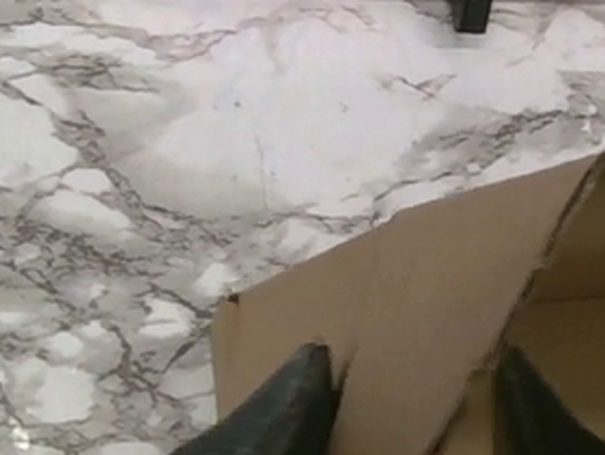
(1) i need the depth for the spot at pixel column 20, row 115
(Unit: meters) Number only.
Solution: 0.380
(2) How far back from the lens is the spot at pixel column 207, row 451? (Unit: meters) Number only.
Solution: 0.101
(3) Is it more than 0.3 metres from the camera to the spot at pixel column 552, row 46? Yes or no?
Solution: Yes.
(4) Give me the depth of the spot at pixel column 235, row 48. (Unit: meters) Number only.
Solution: 0.399
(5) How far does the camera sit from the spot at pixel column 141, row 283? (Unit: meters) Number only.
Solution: 0.368
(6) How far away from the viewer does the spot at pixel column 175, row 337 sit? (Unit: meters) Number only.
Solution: 0.364
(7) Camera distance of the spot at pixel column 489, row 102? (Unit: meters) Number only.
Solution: 0.407
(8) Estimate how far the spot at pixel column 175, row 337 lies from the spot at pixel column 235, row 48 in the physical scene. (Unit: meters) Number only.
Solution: 0.123
